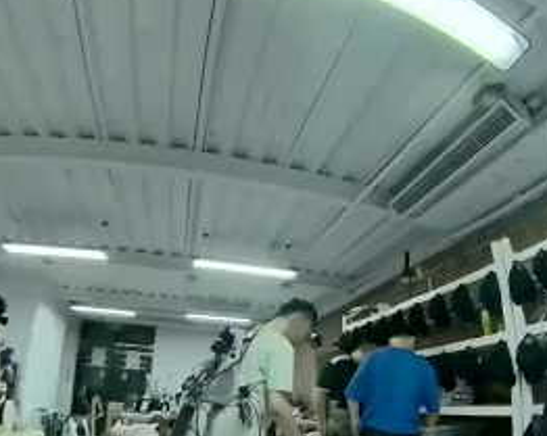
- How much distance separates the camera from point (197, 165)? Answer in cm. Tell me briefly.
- Point (197, 165) lies at roughly 262.4 centimetres from the camera.
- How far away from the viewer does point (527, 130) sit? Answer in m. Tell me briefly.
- In this image, the depth of point (527, 130) is roughly 1.940 metres.
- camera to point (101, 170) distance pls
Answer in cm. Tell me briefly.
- Relative to the camera, point (101, 170) sits at a depth of 284.6 centimetres.
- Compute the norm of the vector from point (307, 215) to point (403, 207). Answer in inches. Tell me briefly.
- The real-world distance between point (307, 215) and point (403, 207) is approximately 43.6 inches.
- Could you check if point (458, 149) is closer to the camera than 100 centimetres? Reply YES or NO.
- NO
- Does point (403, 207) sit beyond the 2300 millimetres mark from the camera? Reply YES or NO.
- YES
